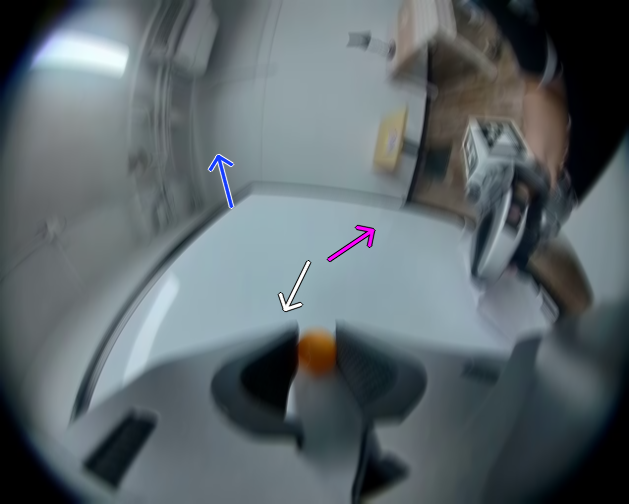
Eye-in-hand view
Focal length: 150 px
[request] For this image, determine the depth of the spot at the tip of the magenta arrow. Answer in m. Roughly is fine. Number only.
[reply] 0.28
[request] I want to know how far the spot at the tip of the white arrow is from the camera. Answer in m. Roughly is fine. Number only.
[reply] 0.13
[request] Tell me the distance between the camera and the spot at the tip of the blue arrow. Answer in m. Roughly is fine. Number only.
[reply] 1.58
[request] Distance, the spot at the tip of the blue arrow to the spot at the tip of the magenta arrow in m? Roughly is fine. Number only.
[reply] 2.27
